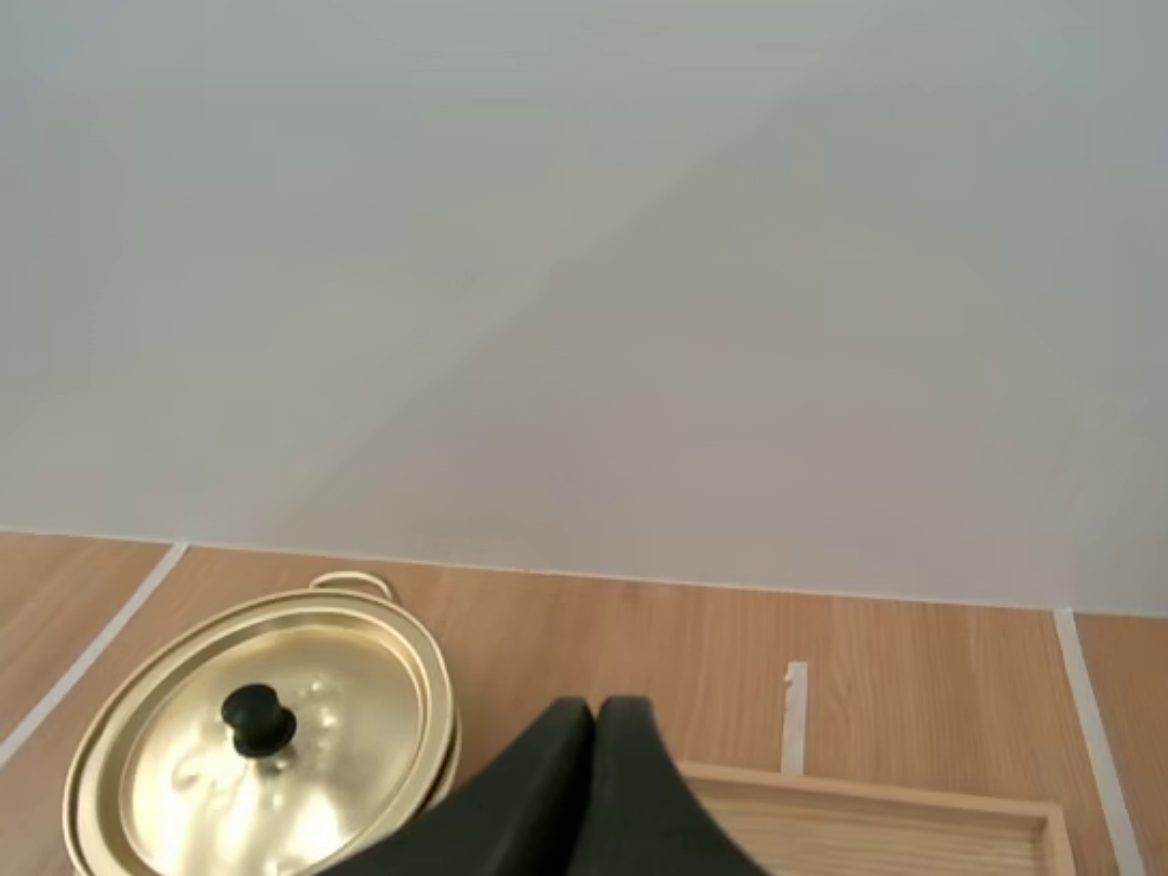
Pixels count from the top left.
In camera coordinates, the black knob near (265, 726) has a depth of 36.6 cm.
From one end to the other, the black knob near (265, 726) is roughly 3.1 cm.
